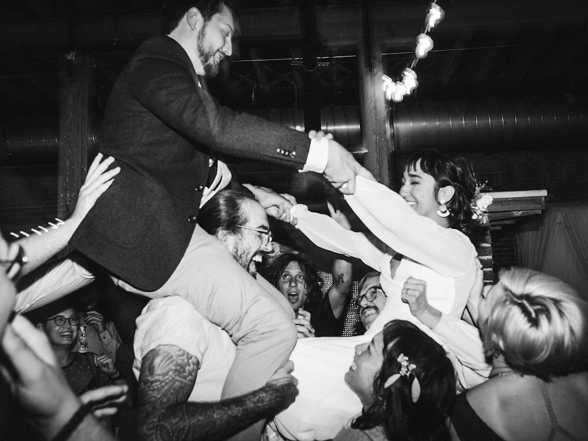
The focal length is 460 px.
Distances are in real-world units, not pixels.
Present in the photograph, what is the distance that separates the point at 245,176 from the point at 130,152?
261 inches

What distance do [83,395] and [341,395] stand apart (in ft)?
4.06

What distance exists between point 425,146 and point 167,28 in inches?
207

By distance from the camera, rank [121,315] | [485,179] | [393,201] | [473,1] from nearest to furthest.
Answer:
1. [393,201]
2. [121,315]
3. [473,1]
4. [485,179]

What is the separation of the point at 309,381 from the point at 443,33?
4.28m

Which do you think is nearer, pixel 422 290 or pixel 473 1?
pixel 422 290

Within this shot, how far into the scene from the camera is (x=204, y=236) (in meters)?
1.67

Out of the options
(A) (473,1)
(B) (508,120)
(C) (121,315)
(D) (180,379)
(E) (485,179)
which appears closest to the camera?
(D) (180,379)

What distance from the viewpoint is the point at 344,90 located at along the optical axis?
23.5 ft

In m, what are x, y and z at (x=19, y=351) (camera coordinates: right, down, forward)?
(-0.50, 0.24, 0.85)

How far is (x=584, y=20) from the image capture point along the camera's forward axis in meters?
4.48

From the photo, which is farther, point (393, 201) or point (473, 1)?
point (473, 1)

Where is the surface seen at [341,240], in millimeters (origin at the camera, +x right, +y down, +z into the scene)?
(267, 110, 2600)

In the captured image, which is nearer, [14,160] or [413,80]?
[413,80]

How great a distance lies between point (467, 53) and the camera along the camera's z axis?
6.24m

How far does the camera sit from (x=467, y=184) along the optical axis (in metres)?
2.29

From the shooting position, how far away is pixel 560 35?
5585mm

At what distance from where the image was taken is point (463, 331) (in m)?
2.06

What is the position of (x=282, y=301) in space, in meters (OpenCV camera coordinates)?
(-0.05, 0.35, 2.02)

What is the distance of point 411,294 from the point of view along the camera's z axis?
2021 mm

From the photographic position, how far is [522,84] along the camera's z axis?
22.5 ft

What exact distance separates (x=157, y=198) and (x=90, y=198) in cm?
22

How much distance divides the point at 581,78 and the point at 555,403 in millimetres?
6328
